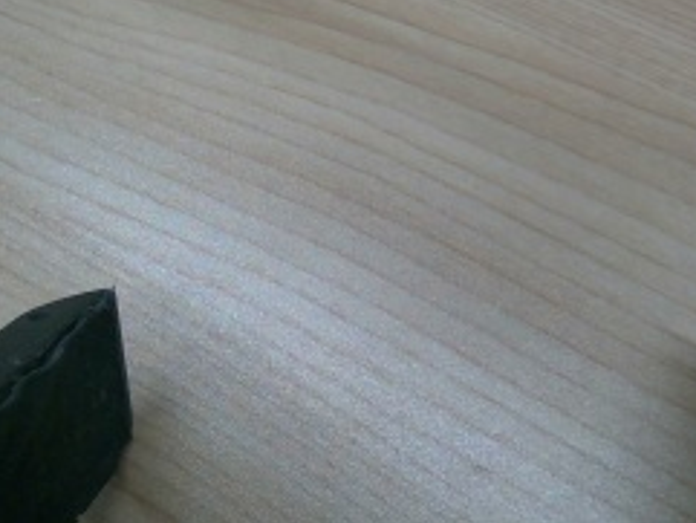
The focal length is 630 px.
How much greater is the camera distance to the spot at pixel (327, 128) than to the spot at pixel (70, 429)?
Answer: 0.048 m
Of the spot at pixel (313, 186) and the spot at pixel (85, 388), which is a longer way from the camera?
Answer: the spot at pixel (313, 186)
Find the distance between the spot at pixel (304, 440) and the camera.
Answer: 0.093 m
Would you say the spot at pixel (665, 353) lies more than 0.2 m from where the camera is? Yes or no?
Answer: no
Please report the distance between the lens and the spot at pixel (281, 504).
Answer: 0.089 m
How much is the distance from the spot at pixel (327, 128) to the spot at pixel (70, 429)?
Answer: 0.071 m
